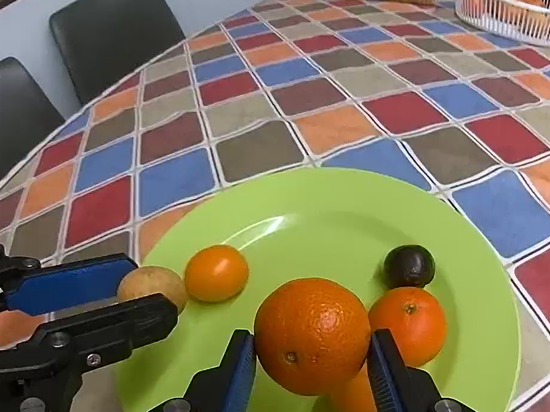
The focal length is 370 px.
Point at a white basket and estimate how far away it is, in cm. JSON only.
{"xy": [549, 22], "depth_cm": 46.5}
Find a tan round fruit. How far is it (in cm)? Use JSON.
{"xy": [149, 280], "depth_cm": 14.2}
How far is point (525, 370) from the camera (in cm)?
16.8
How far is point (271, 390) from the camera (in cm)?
17.3
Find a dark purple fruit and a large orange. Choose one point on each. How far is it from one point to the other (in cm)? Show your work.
Dark purple fruit: at (410, 266), depth ~ 19.0 cm
Large orange: at (311, 325), depth ~ 10.8 cm
Difference in the image plane ~ 5.4 cm
Depth difference = 19.0 - 10.8 = 8.2 cm
Distance = sqrt(difference in the image plane**2 + depth difference**2) = sqrt(5.4**2 + 8.2**2) = 9.8 cm
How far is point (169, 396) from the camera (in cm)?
16.4
